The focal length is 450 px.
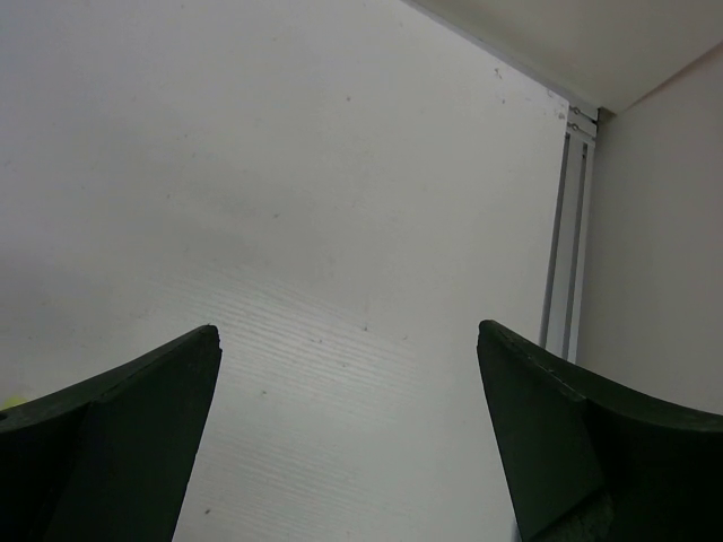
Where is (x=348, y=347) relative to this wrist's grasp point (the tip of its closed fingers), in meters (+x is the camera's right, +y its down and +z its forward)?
(-0.008, 0.042, 0.223)

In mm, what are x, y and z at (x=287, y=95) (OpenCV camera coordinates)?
(-73, -170, 424)

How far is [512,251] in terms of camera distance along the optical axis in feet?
1.53

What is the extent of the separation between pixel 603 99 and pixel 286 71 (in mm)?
434

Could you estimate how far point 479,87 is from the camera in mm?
523

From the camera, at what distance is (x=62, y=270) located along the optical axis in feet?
1.03

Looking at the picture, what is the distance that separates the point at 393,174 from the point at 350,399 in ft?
0.72

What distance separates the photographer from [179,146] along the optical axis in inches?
14.64

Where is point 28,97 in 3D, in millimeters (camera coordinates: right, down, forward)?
(-258, -136, 340)

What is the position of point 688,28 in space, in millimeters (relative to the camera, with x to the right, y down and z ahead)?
(358, -271, 488)

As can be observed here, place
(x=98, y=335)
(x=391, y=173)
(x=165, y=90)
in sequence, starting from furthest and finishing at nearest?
(x=391, y=173) → (x=165, y=90) → (x=98, y=335)

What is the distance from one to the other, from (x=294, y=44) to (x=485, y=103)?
0.23 metres

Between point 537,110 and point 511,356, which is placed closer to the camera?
point 511,356

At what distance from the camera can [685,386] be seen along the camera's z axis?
0.38 m

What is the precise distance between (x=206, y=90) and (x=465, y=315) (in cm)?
31.3

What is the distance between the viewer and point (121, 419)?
0.291ft

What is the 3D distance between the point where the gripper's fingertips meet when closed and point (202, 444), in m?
0.22

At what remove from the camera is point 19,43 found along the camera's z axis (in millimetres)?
350

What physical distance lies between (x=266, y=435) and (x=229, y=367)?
5.7cm

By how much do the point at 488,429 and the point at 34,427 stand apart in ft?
1.26

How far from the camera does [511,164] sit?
0.50m

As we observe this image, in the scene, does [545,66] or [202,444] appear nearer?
[202,444]

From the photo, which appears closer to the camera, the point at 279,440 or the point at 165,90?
the point at 279,440

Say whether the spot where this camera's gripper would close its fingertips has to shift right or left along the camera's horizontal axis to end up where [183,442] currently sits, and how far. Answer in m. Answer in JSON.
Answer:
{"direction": "left", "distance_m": 0.043}

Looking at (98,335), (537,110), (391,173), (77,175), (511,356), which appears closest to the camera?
(511,356)

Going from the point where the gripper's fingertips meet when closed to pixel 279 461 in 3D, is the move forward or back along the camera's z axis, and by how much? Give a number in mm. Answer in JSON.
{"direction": "forward", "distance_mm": 179}

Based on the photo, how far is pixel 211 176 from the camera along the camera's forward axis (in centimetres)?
37.4
